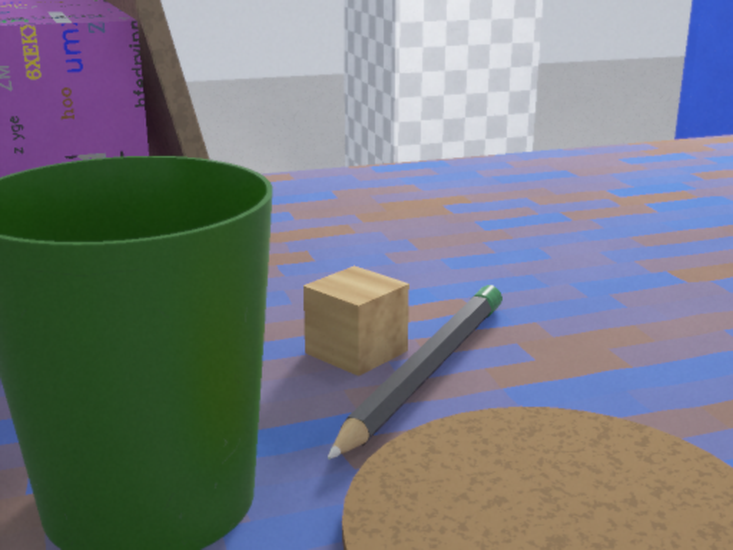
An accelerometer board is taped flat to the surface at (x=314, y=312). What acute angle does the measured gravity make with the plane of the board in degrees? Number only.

0

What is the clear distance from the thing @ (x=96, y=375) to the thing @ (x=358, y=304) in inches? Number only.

1.8

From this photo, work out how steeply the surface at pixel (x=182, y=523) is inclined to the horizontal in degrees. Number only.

84

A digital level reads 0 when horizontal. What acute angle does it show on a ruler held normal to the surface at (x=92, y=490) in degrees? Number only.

5

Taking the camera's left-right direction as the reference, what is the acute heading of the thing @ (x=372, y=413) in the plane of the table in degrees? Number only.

63

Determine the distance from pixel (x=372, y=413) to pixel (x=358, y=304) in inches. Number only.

1.4

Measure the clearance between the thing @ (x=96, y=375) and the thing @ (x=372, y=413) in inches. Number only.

0.6

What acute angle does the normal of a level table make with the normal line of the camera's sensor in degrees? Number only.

69

